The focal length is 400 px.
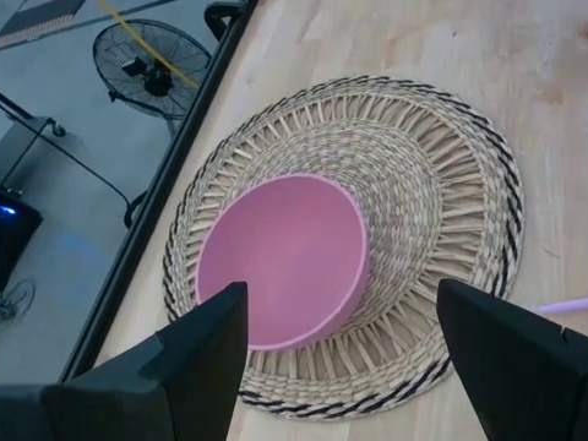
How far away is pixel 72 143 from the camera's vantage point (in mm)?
2533

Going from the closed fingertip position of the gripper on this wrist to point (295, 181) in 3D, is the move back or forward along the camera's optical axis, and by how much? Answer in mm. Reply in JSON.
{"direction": "forward", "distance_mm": 236}

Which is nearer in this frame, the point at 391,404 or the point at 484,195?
the point at 391,404

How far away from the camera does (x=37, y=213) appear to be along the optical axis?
7.424 ft

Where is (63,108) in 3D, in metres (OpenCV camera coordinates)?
(-1.630, -0.793, 2.839)

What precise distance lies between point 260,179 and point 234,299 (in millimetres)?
380

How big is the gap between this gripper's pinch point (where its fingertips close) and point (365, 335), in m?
0.235

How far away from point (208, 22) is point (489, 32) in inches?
18.18

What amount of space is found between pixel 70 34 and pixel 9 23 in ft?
4.432

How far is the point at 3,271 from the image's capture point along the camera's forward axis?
6.955 ft

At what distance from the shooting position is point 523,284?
0.299 m

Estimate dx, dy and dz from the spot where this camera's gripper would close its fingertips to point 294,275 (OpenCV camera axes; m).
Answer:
(-0.012, 0.031, 0.263)

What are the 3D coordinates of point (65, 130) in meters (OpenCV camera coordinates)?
(-1.513, -0.598, 2.665)

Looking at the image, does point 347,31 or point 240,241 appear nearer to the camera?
point 240,241

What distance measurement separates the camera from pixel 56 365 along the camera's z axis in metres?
1.665

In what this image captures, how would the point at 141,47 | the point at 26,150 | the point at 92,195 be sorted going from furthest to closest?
the point at 26,150, the point at 92,195, the point at 141,47

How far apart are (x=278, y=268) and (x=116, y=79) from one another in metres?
1.745

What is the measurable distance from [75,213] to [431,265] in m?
2.228

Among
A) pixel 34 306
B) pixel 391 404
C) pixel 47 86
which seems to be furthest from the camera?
pixel 47 86

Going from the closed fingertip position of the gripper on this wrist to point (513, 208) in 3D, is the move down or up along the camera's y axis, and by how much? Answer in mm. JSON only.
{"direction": "up", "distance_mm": 30}

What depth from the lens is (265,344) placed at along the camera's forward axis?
0.283 metres

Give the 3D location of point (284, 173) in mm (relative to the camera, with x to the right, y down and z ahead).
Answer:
(-10, -54, 453)

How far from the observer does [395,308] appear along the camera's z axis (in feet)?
1.073

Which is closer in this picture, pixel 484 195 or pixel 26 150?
pixel 484 195

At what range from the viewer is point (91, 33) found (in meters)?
3.297

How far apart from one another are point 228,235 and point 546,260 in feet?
0.866

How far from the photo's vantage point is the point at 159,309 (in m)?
0.440
